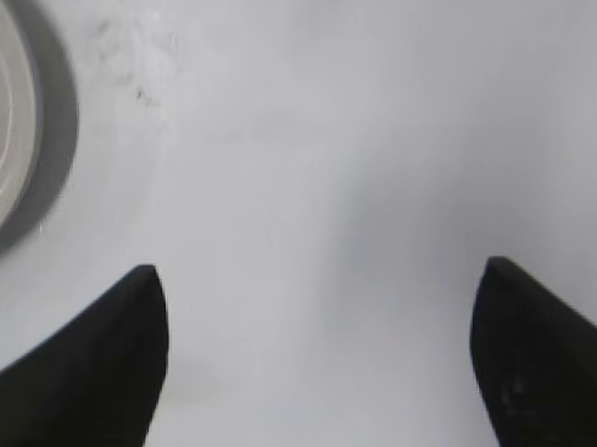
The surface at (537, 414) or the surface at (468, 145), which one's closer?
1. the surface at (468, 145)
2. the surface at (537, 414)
2.
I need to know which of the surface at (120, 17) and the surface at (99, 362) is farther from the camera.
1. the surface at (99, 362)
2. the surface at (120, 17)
2.
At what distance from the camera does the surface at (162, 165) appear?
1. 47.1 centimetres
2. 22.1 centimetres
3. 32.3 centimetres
3.
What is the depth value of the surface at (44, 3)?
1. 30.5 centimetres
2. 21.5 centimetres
1.
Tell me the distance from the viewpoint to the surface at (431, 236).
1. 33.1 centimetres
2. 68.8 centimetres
1.
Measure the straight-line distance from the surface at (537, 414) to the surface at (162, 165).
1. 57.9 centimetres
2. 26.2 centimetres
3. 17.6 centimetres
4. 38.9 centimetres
2.
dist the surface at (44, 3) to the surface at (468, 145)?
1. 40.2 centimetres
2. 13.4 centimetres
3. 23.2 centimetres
3.
